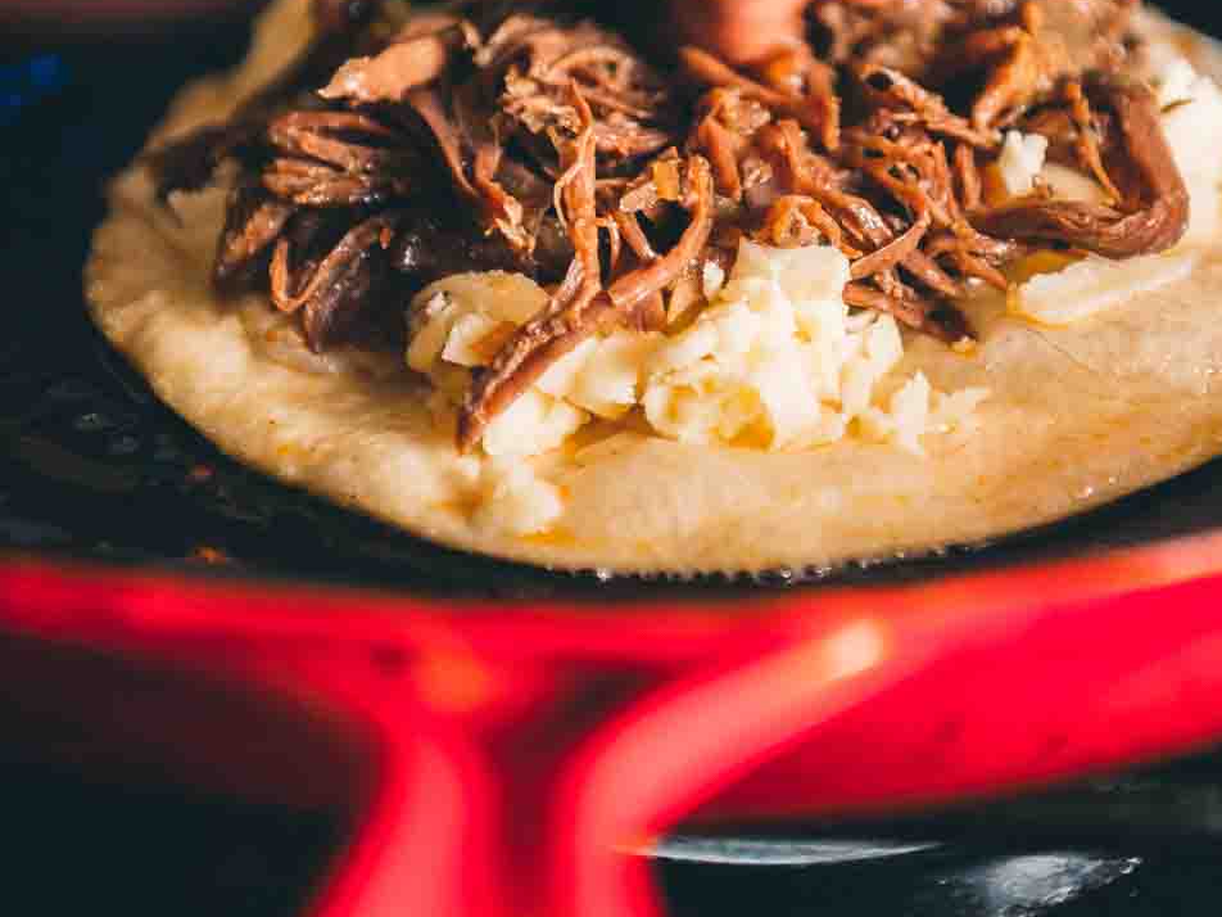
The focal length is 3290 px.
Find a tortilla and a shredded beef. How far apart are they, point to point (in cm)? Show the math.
Tortilla: pixel (826, 493), depth ≈ 36.8 cm
Shredded beef: pixel (666, 138), depth ≈ 39.7 cm
Gap across the image ≈ 4.4 cm
Depth gap = 39.7 - 36.8 = 2.9 cm
Straight-line distance = √(gap across the image² + depth gap²) = √(4.4² + 2.9²) = 5.3 cm
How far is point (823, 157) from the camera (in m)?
0.397
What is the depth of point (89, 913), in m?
0.317
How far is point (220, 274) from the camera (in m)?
0.400
